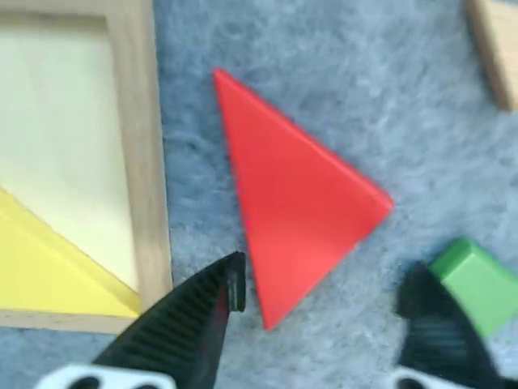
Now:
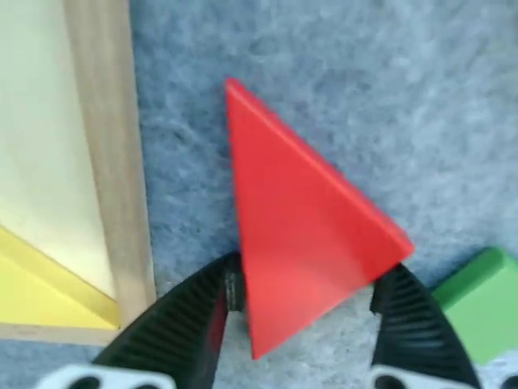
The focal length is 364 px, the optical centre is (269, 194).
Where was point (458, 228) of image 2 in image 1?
[431, 222]
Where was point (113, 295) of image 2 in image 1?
[136, 288]
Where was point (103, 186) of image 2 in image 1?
[132, 187]
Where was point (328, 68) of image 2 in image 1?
[308, 89]
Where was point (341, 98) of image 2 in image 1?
[321, 112]
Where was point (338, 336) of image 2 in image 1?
[335, 328]
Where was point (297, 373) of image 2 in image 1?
[300, 367]
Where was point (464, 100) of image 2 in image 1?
[420, 110]
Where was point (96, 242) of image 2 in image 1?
[124, 240]
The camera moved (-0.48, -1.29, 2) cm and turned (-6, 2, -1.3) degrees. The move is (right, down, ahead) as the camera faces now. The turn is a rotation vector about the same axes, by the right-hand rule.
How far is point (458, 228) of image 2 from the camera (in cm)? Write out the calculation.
In image 1: (431, 222)
Lens distortion: small
Without the rotation = (431, 222) rotated by (6, -2, 1.3) degrees = (415, 187)
Parallax in x = 415 - 458 = -43 px
Pixels from centre = 415 - 269 = 146 px
Depth = (focal length * move right - pixels from centre * move ahead) / parallax = (364 * (-0.48) - 146 * 2) / (-43) = (-174.72 - 292) / (-43) = -466.72 / (-43) = 10.9 cm
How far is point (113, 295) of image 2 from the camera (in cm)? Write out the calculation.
In image 1: (136, 288)
Lens distortion: small
Without the rotation = (136, 288) rotated by (6, -2, 1.3) degrees = (123, 246)
Parallax in y = 246 - 295 = -49 px
Pixels from centre = 246 - 194 = 52 px
Depth = (focal length * move down - pixels from centre * move ahead) / parallax = (364 * (-1.29) - 52 * 2) / (-49) = (-469.56 - 104) / (-49) = -573.56 / (-49) = 11.7 cm
